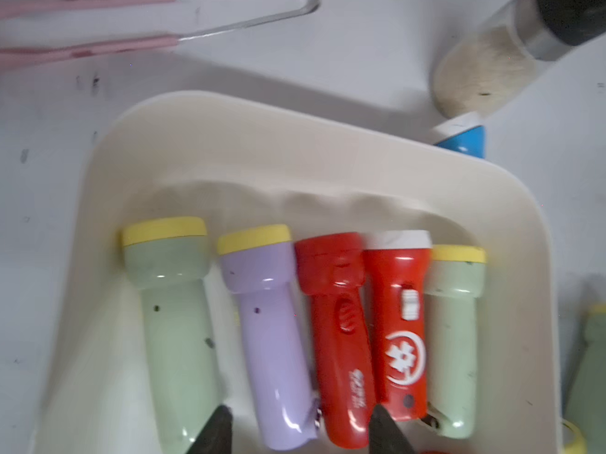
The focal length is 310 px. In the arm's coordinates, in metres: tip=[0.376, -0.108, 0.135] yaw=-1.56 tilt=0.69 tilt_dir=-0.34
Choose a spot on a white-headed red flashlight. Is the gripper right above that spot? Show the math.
White-headed red flashlight: pixel (398, 336)
Spot straight below the gripper: (257, 364)
Offset right in the picture ≈ 0.088 m
Offset up in the picture ≈ 0.012 m
Picture right, in the arm's axes = (cos(yaw), sin(yaw)) = (cos(-1.56), sin(-1.56)) = (0.011, -1.000)
Picture up, in the arm's axes = (-sin(yaw), cos(yaw)) = (1.000, 0.011)
Move = offset right × picture right + offset up × picture up = 0.088 × (0.011, -1.000) + 0.012 × (1.000, 0.011) = (0.013, -0.088) m
New position = tip + move = (0.376, -0.108) + (0.013, -0.088) = (0.389, -0.196) m
Distance to move = √(0.013² + (-0.088)²) = 0.089 m
Lined up (within 0.02 m)? 0.089 ≥ 0.02, so no
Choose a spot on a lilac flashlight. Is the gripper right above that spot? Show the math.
Lilac flashlight: pixel (273, 346)
Spot straight below the gripper: (257, 364)
Offset right in the picture ≈ 0.008 m
Offset up in the picture ≈ 0.010 m
Picture right, in the arm's axes = (cos(yaw), sin(yaw)) = (cos(-1.56), sin(-1.56)) = (0.011, -1.000)
Picture up, in the arm's axes = (-sin(yaw), cos(yaw)) = (1.000, 0.011)
Move = offset right × picture right + offset up × picture up = 0.008 × (0.011, -1.000) + 0.010 × (1.000, 0.011) = (0.010, -0.008) m
New position = tip + move = (0.376, -0.108) + (0.010, -0.008) = (0.386, -0.116) m
Distance to move = √(0.010² + (-0.008)²) = 0.013 m
Lined up (within 0.02 m)? 0.013 < 0.02, so yes
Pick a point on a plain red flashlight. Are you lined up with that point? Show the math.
Plain red flashlight: pixel (336, 341)
Spot straight below the gripper: (257, 364)
Offset right in the picture ≈ 0.045 m
Offset up in the picture ≈ 0.012 m
Picture right, in the arm's axes = (cos(yaw), sin(yaw)) = (cos(-1.56), sin(-1.56)) = (0.011, -1.000)
Picture up, in the arm's axes = (-sin(yaw), cos(yaw)) = (1.000, 0.011)
Move = offset right × picture right + offset up × picture up = 0.045 × (0.011, -1.000) + 0.012 × (1.000, 0.011) = (0.012, -0.045) m
New position = tip + move = (0.376, -0.108) + (0.012, -0.045) = (0.388, -0.153) m
Distance to move = √(0.012² + (-0.045)²) = 0.047 m
Lined up (within 0.02 m)? 0.047 ≥ 0.02, so no
